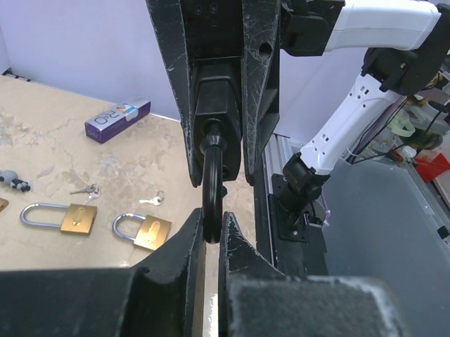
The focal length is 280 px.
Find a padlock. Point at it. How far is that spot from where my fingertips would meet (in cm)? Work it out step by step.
Where the fingertips would meet: pixel (214, 216), depth ≈ 14.8 cm
Padlock: pixel (79, 219), depth ≈ 47.7 cm
Forward = object depth − fingertip depth = 47.7 − 14.8 = 32.9 cm
Right of the fingertips ≈ -25.6 cm
Down from the fingertips ≈ 6.1 cm
Straight-line distance = √(forward² + right² + down²) = √(32.9² + (-25.6)² + 6.1²) = 42.1 cm
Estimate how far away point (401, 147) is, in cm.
97.4
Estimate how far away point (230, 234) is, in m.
0.104
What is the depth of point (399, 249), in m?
0.671
